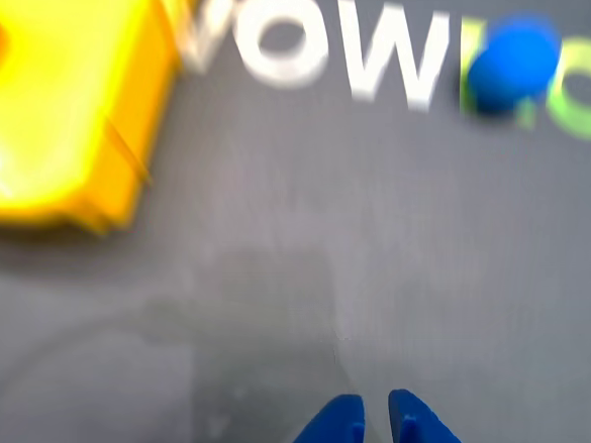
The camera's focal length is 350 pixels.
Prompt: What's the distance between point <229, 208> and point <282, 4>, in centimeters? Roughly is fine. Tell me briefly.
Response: Point <229, 208> and point <282, 4> sit about 10 cm from each other.

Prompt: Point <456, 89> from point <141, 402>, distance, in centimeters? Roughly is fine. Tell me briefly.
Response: Taking depth into account, point <456, 89> and point <141, 402> are 19 cm apart.

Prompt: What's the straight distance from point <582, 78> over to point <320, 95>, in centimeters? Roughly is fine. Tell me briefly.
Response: distance from point <582, 78> to point <320, 95> is roughly 13 cm

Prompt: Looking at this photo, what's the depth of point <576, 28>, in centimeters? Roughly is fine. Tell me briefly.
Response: The distance between the lens and point <576, 28> is 19 cm.

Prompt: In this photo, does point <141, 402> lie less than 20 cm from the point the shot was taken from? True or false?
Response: true

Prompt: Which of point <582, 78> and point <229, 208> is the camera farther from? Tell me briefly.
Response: Looking at point <582, 78> and point <229, 208>, the one further back is point <582, 78>.

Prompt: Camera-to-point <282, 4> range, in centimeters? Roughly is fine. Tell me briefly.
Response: Along the camera's viewing axis, point <282, 4> is 17 cm out.

